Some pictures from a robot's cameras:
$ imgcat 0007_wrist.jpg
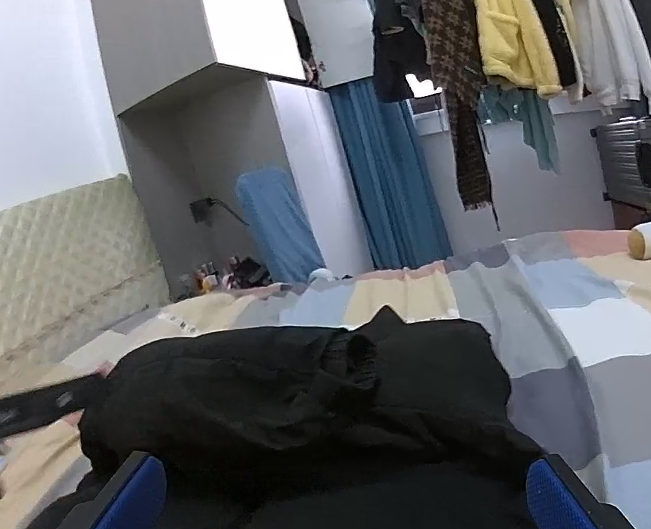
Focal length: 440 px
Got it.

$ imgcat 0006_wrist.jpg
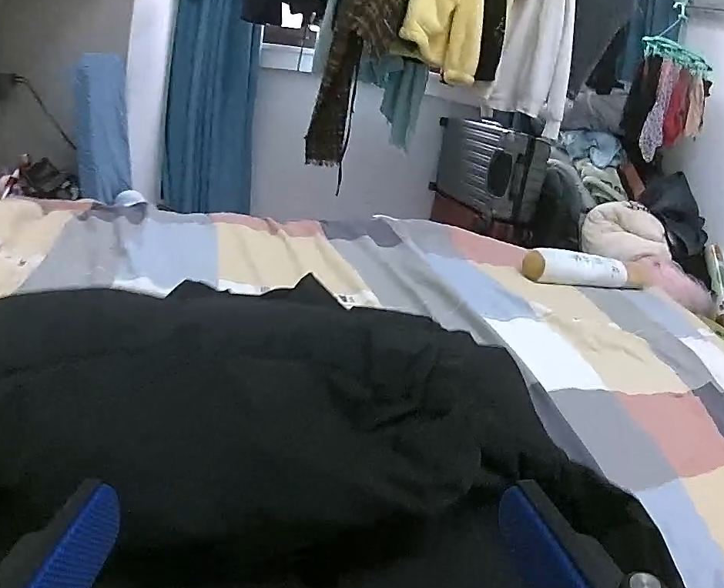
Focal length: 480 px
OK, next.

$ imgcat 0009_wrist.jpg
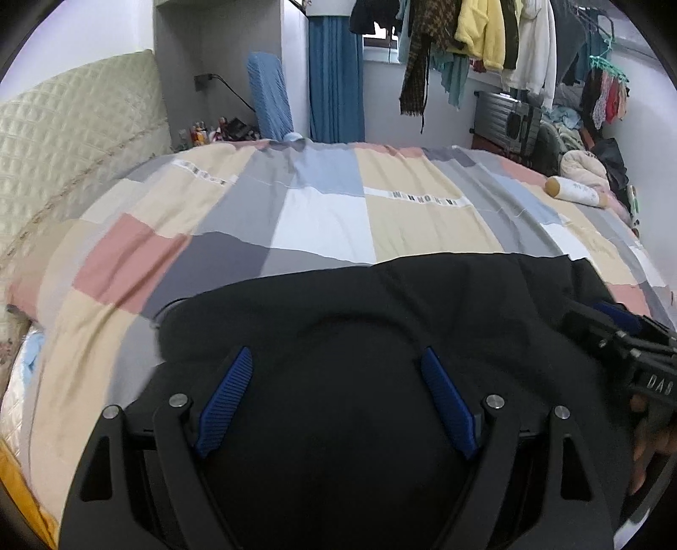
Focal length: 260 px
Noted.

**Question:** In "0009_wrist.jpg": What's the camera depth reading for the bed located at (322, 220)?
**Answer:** 0.40 metres

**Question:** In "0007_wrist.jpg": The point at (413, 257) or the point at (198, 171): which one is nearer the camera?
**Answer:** The point at (198, 171)

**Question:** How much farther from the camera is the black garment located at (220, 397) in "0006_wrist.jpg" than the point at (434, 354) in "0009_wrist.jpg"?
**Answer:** 0.13 metres

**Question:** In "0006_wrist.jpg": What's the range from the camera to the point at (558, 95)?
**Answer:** 1.35 metres

